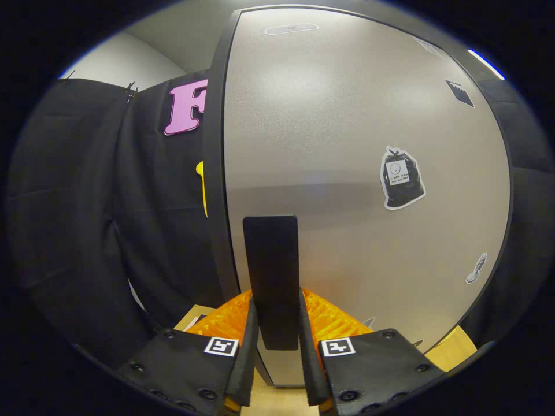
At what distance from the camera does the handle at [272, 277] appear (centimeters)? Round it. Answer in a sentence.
The estimated depth of the handle at [272, 277] from the camera is 10 cm.
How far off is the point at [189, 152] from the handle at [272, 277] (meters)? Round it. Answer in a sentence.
The point at [189, 152] lies at a distance from the handle at [272, 277] of about 0.58 m.
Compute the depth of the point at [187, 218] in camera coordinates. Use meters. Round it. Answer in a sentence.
Seen from the camera, the point at [187, 218] lies at a depth of 0.64 m.
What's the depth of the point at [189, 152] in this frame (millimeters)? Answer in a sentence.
The point at [189, 152] appears at a camera distance of 539 mm.
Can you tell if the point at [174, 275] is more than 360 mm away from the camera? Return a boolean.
true
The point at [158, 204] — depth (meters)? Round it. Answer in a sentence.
The point at [158, 204] lies at roughly 0.64 m from the camera.
